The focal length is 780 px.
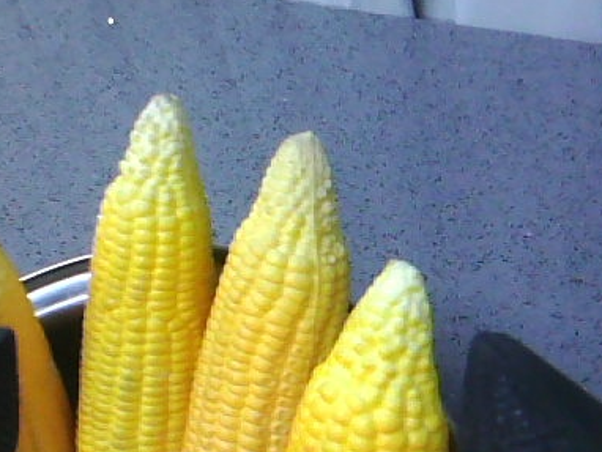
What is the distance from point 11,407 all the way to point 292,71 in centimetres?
49.8

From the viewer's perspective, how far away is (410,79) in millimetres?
558

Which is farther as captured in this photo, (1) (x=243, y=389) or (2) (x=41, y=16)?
(2) (x=41, y=16)

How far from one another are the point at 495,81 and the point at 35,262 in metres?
0.332

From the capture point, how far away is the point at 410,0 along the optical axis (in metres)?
0.567

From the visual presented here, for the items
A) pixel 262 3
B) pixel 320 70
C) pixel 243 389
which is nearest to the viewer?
pixel 243 389

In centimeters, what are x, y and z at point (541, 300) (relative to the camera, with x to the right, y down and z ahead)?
(12.6, 3.9, 42.8)

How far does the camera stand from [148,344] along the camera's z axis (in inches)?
10.50

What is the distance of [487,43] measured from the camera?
22.07 inches

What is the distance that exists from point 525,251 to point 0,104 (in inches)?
16.91

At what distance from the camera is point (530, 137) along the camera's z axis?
0.502 meters

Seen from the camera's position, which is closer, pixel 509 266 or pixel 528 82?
pixel 509 266

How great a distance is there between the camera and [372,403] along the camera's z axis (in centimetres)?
21.1

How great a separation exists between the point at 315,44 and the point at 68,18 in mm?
247

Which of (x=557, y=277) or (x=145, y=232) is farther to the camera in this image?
(x=557, y=277)

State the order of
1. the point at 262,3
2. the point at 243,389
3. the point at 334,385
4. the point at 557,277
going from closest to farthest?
the point at 334,385 < the point at 243,389 < the point at 557,277 < the point at 262,3

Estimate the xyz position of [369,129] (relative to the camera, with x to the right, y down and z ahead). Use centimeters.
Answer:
(4.6, -6.5, 53.3)

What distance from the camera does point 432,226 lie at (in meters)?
0.472

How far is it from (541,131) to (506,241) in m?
0.091

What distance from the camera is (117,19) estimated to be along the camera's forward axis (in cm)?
67.9

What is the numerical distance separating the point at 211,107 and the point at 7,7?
0.954 feet

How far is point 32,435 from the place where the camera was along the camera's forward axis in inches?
10.71

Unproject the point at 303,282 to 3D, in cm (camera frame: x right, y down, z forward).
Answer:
(0.1, 1.8, 24.4)
